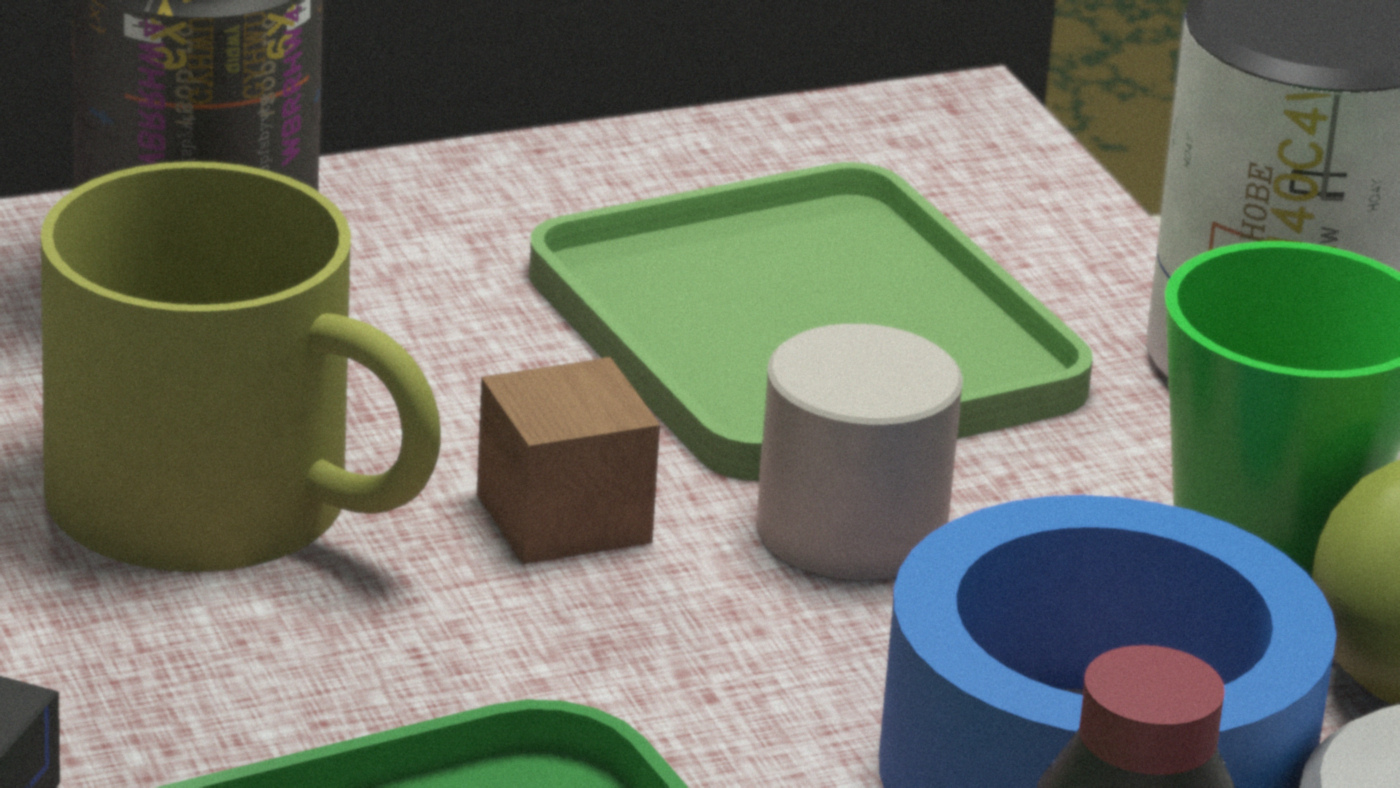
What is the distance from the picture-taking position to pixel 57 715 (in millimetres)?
1149

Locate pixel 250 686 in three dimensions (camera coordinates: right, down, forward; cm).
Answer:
(-11.1, 7.2, 120.2)

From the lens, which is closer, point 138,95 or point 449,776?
point 449,776

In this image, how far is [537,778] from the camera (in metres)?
1.170

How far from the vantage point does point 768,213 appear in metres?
1.423

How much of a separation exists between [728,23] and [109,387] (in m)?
0.513

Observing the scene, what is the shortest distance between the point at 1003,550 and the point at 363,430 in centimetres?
20.6

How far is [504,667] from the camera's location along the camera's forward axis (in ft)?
3.988

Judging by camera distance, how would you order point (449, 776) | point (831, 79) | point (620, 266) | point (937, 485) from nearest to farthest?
point (449, 776), point (937, 485), point (620, 266), point (831, 79)

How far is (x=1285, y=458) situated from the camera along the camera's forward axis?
123.0cm

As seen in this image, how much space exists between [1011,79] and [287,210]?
32.2 cm

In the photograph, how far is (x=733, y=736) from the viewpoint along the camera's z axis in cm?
119.5

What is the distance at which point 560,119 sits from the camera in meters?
1.697

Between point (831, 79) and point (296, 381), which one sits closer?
point (296, 381)

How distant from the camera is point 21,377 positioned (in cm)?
132.3

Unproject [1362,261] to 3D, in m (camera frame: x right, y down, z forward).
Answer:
(0.172, -0.034, 1.267)

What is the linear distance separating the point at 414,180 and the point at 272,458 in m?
0.215
